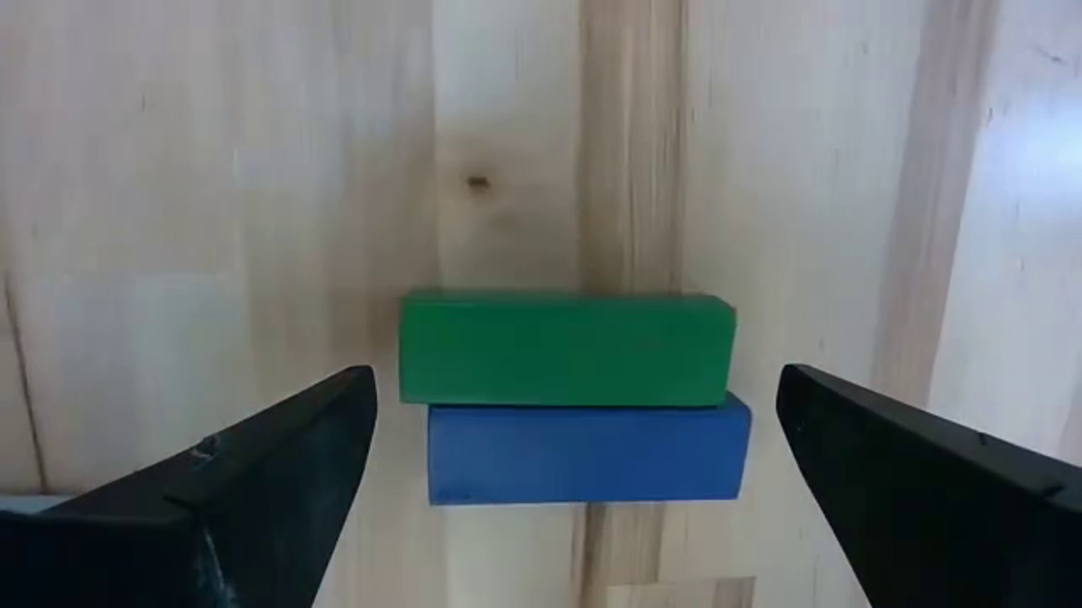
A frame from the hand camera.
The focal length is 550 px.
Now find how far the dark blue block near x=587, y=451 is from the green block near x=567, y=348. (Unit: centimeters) ~2.5 cm
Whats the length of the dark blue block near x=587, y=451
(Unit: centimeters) ~7.4 cm
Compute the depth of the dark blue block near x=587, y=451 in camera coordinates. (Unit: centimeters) ~12.5 cm
